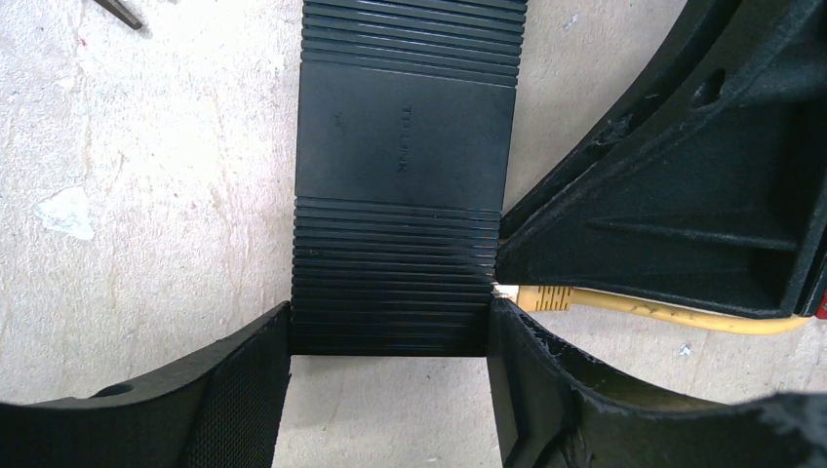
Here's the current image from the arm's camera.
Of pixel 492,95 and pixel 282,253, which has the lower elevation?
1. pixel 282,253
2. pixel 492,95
1
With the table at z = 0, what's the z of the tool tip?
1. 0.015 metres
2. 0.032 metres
1
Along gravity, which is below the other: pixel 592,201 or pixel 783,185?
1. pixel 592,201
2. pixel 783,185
1
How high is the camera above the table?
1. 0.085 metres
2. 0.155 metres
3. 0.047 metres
2
